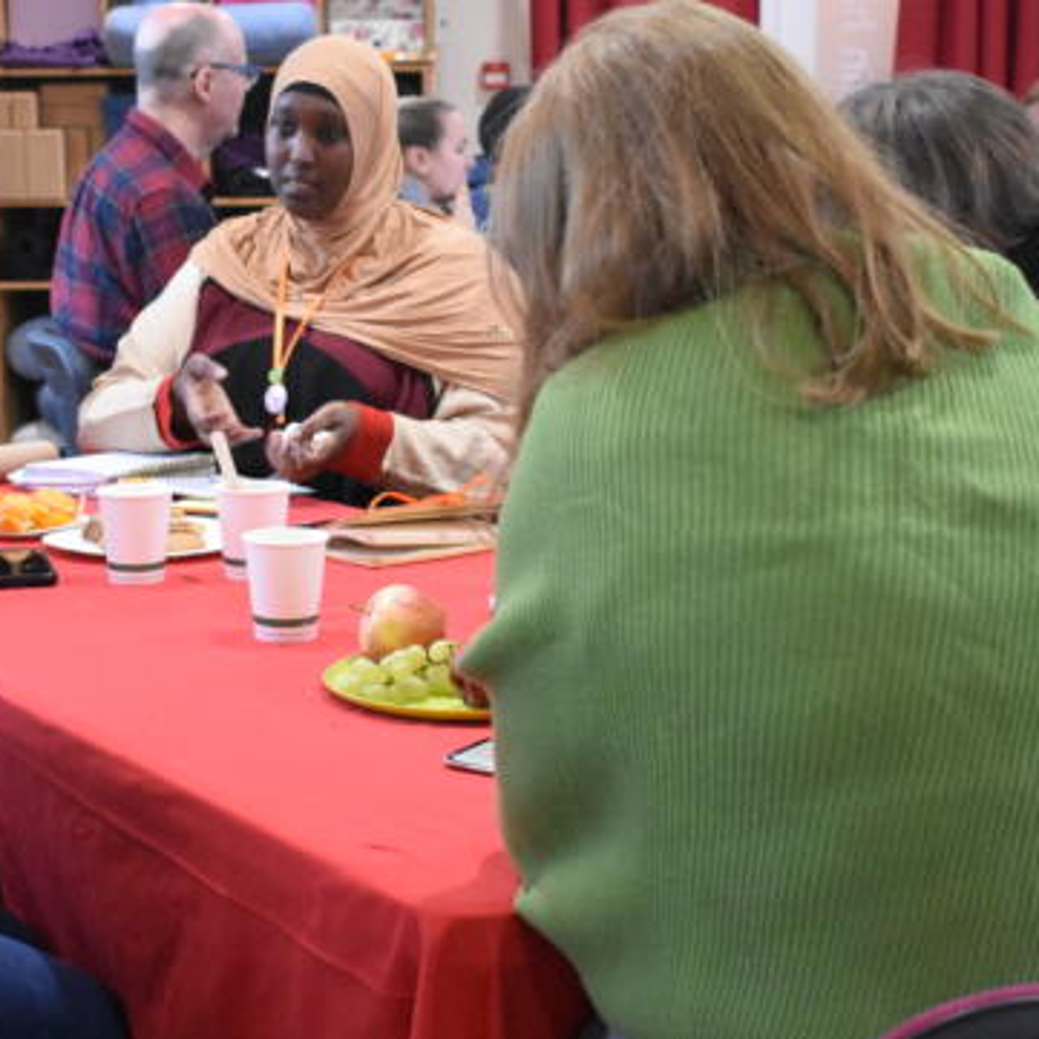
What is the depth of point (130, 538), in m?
2.197
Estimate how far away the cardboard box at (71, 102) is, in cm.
659.4
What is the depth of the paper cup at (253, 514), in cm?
223.0
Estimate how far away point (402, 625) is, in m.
1.747
